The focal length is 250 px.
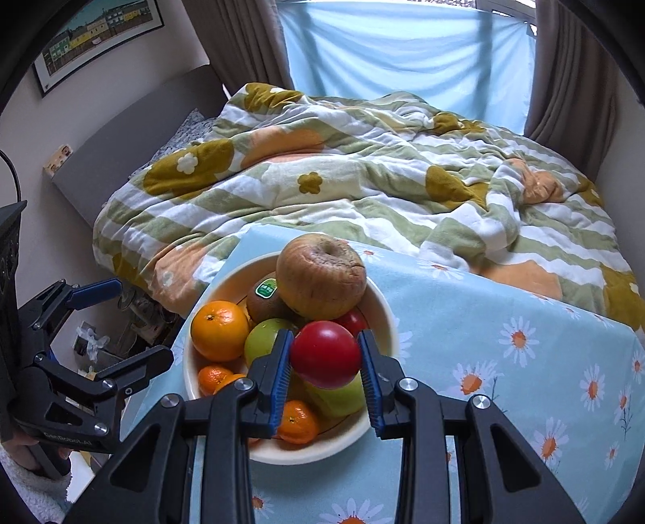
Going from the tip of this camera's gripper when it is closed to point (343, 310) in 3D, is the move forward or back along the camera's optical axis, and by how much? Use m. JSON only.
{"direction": "forward", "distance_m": 0.060}

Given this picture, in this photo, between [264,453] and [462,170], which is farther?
[462,170]

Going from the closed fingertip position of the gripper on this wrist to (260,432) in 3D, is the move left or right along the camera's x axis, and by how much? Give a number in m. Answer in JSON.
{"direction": "left", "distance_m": 0.020}

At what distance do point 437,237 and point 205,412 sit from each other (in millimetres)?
436

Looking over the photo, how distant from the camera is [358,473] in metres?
0.159

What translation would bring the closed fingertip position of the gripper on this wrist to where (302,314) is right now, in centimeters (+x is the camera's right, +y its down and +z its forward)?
(-1.6, -0.6, 6.2)

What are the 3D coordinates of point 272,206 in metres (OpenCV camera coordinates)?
(-0.135, -0.186, 0.644)

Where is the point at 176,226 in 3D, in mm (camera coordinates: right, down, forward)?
(-431, -144, 629)

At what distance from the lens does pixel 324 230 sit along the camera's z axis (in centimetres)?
49.7

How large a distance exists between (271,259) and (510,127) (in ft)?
4.735

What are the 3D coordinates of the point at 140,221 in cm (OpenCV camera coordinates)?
(-59.1, -17.5, 63.3)

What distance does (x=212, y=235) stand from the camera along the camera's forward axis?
2.038ft

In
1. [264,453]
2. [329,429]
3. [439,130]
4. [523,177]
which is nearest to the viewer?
[264,453]

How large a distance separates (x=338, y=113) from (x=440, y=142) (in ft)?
1.221

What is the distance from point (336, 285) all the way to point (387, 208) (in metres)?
0.429

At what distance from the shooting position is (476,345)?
20.0 cm

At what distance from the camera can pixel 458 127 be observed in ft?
2.387

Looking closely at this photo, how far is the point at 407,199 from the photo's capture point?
574 mm

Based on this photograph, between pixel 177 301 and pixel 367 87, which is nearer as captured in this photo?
pixel 177 301

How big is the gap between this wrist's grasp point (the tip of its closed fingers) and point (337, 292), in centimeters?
5.2

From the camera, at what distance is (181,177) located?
0.673 m

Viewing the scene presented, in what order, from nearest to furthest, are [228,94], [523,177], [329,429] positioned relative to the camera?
[329,429] → [523,177] → [228,94]

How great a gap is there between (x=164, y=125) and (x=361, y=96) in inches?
41.58

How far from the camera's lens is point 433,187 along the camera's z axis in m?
0.536

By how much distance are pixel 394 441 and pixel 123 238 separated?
0.915 m

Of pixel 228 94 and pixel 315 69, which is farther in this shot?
pixel 228 94

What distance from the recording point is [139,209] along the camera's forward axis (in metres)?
0.635
